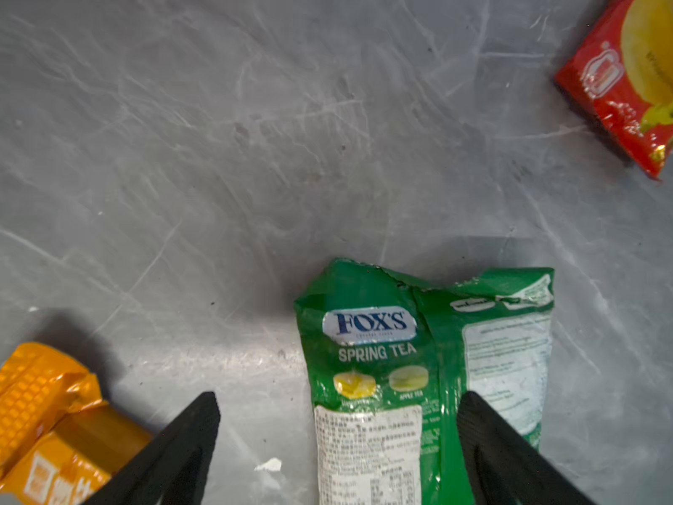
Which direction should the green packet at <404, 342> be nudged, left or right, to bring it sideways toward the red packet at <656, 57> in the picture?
right
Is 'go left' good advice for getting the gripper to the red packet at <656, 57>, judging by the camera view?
no
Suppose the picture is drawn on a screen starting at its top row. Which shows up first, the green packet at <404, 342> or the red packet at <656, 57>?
the red packet
